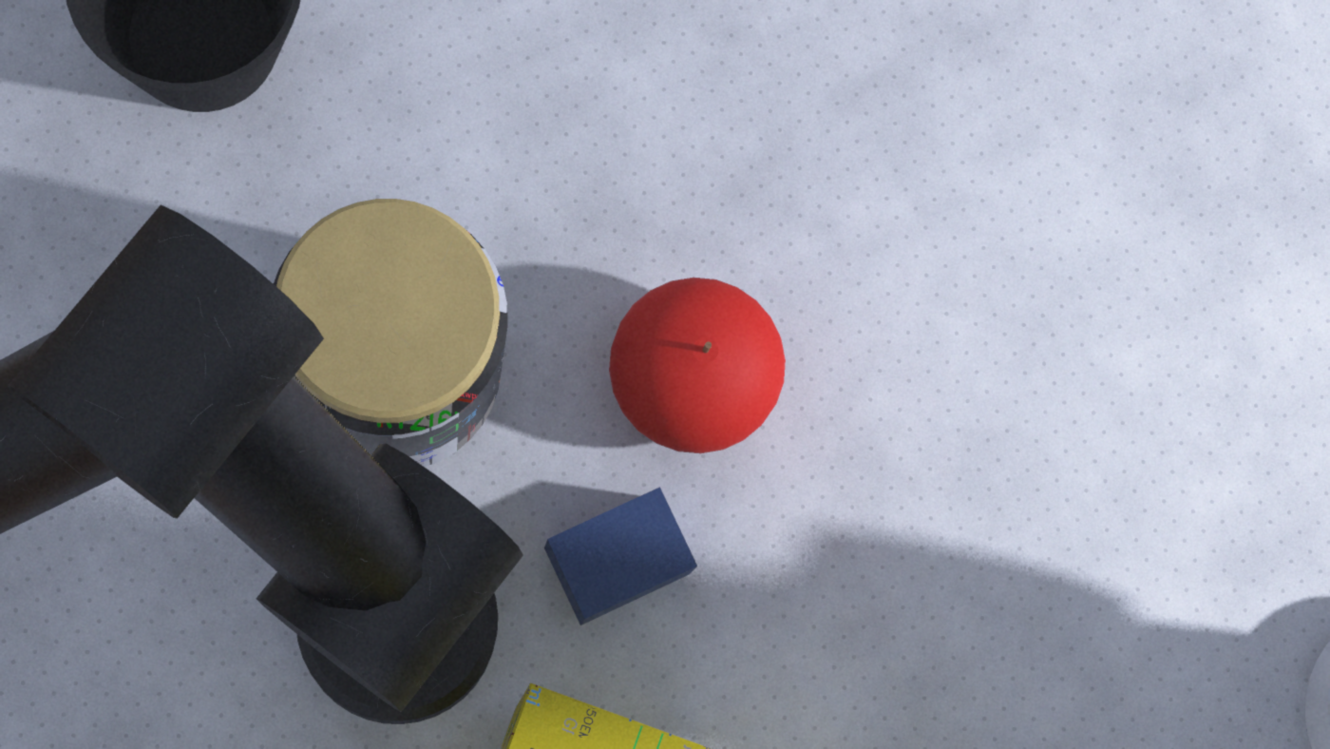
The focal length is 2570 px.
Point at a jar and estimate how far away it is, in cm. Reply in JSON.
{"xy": [400, 325], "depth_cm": 91.7}
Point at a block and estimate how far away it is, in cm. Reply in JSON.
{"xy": [619, 556], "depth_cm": 99.7}
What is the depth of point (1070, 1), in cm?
108.8
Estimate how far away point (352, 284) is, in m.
0.918
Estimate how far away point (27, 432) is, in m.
0.709
